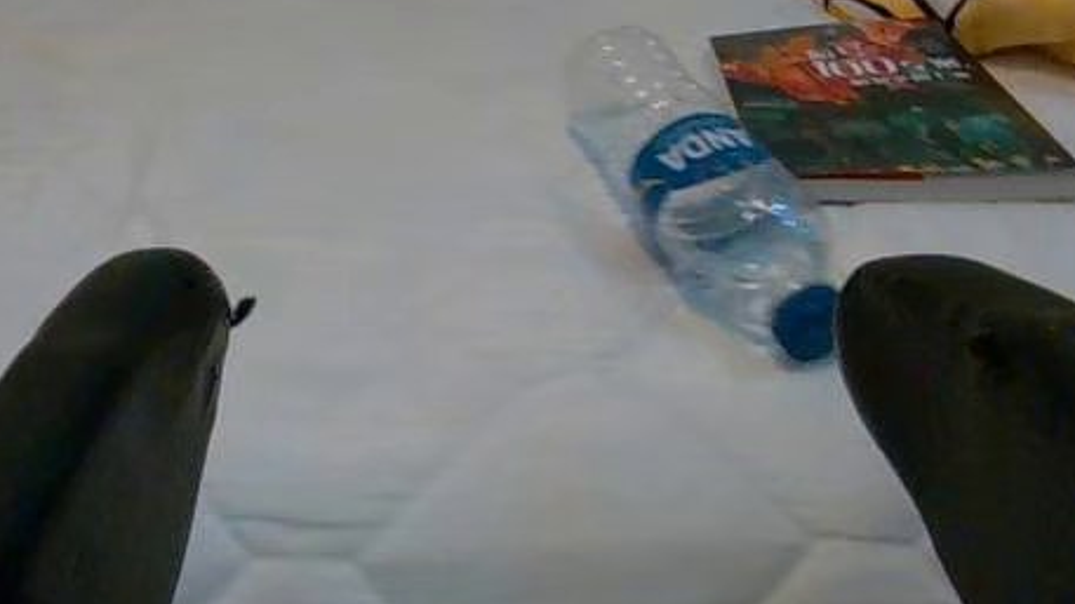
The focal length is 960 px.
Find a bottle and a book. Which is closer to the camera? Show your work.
Bottle: at (704, 186), depth: about 38.9 cm
Book: at (890, 109), depth: about 49.0 cm
Compare the depths: 38.9 < 49.0
Closer: bottle
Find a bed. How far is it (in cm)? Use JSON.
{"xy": [375, 238], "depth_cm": 44.8}
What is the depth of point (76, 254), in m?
0.453
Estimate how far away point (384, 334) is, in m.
0.390
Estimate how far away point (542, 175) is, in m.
0.486
